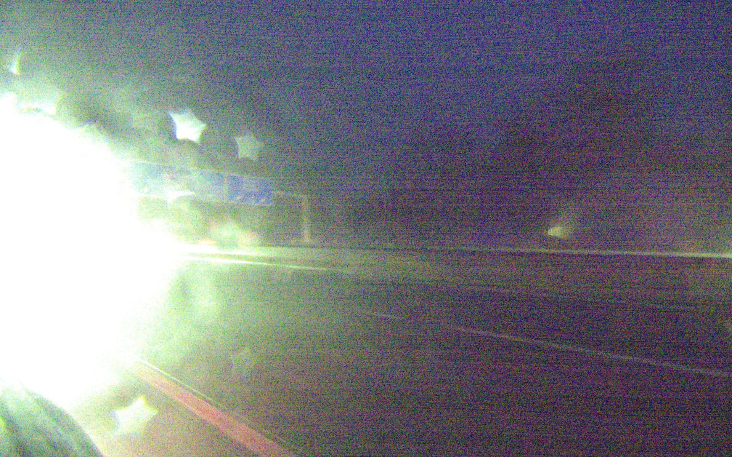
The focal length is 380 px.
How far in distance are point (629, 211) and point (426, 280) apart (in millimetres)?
41025

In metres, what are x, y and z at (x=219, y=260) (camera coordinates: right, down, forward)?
(-7.26, 1.68, 19.59)

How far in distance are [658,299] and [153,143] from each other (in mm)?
9468

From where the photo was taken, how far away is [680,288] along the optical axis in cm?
770

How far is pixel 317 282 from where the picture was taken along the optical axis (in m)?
11.0

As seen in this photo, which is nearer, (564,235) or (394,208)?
(564,235)

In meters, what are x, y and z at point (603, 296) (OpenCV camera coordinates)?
(5.26, 1.46, 8.24)

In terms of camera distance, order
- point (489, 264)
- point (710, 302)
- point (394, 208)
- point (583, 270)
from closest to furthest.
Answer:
point (710, 302) < point (583, 270) < point (489, 264) < point (394, 208)

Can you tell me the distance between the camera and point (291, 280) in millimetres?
11639

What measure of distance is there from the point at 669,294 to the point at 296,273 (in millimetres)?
10218

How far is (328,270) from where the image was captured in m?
14.1

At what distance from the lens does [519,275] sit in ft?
32.3

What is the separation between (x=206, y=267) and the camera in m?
16.8

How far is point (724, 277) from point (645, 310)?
2.10m

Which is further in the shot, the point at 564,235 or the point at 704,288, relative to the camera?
the point at 564,235

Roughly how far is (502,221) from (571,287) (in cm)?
4842

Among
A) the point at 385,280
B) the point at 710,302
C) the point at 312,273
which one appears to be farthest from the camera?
the point at 312,273

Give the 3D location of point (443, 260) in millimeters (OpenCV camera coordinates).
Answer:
(2464, 950, 11273)

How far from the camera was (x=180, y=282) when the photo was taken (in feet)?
38.1

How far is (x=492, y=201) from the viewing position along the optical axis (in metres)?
55.8

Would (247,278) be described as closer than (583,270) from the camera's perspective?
No

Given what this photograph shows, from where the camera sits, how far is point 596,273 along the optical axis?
28.7 ft

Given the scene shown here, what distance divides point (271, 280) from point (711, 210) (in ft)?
164
